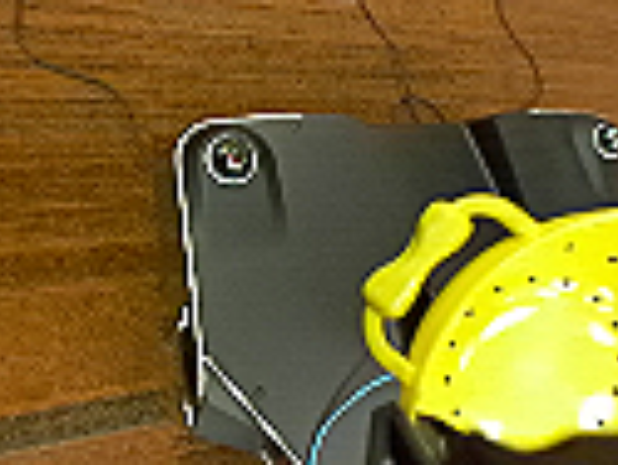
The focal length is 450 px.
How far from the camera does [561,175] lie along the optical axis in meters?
0.596

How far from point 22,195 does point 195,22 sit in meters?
0.400

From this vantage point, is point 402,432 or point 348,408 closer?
point 402,432

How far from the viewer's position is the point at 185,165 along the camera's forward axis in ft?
1.549

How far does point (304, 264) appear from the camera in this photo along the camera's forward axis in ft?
1.516

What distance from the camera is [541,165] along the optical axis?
0.594 meters

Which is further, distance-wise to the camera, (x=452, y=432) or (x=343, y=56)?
(x=343, y=56)

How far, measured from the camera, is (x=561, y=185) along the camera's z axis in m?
0.588

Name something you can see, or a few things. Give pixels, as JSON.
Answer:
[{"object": "glossy yellow perforated bowl", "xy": [585, 333]}]

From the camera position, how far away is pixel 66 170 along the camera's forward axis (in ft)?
2.092

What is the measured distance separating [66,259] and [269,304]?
0.305 m

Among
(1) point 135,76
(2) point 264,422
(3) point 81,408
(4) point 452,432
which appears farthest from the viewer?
(1) point 135,76

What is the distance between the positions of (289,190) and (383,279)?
0.353 metres

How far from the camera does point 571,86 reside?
0.890m

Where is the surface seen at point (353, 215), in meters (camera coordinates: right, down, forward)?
(0.050, -0.019, 0.495)

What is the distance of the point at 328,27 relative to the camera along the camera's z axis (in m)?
0.826

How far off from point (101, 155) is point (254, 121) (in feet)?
0.861

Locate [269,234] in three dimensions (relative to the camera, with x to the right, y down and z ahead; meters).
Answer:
(-0.040, 0.003, 0.466)
